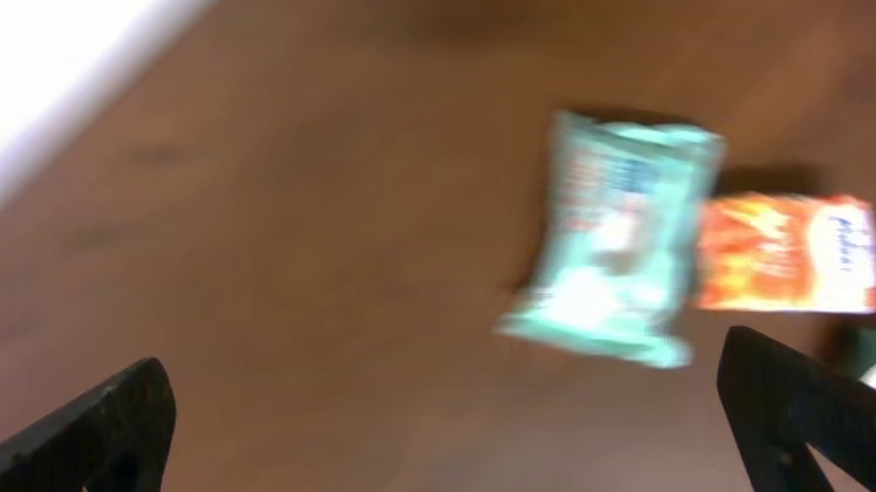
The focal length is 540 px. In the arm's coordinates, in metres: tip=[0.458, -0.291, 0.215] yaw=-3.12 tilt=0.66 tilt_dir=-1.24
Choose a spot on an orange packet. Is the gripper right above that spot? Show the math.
Orange packet: at (779, 254)
Where the gripper would land: (517, 327)
Gap right in the image ≈ 0.136 m
Gap up in the image ≈ 0.040 m
Image right, in the arm's axes = (cos(yaw), sin(yaw)) = (cos(-3.12), sin(-3.12)) = (-1.000, -0.022)
Image up, in the arm's axes = (-sin(yaw), cos(yaw)) = (0.022, -1.000)
Move = gap right · image right + gap up · image up = 0.136 · (-1.000, -0.022) + 0.040 · (0.022, -1.000) = (-0.135, -0.043) m
New position = tip + move = (0.458, -0.291) + (-0.135, -0.043) = (0.323, -0.334) m
Length of the move = √((-0.135)² + (-0.043)²) = 0.142 m
Lined up (within 0.02 m)? 0.142 ≥ 0.02, so no
